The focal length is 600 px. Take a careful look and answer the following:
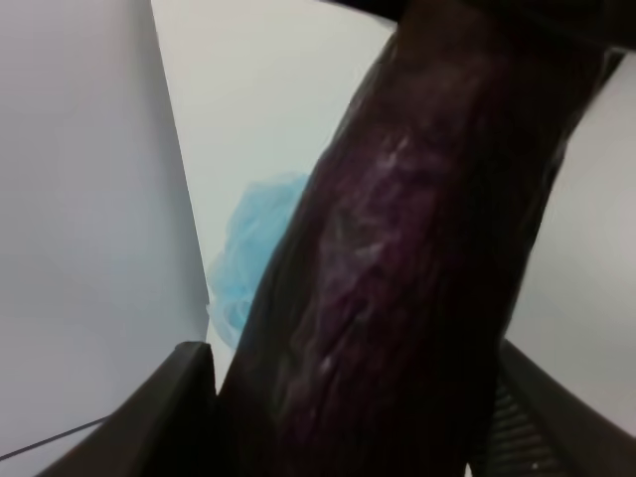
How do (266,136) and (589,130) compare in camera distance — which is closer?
(589,130)

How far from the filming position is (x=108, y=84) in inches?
22.66

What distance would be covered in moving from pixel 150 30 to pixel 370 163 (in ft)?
1.895

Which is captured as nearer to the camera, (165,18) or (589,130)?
(589,130)

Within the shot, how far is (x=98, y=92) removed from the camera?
569mm

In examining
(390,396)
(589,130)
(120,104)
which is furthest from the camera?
(120,104)

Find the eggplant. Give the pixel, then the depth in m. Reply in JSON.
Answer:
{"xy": [397, 249], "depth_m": 0.082}

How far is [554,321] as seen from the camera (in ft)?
1.111

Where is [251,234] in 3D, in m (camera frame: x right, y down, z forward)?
(-0.042, -0.004, 0.371)

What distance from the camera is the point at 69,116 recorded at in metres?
0.552

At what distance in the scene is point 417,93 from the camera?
8.5 cm

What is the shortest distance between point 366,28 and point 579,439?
0.363 m

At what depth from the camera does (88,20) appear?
22.05 inches

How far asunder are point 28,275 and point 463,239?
532 mm

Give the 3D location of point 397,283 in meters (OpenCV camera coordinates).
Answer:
(0.010, 0.006, 0.082)

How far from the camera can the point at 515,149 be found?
0.281 feet

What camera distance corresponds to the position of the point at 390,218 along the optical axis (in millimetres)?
82
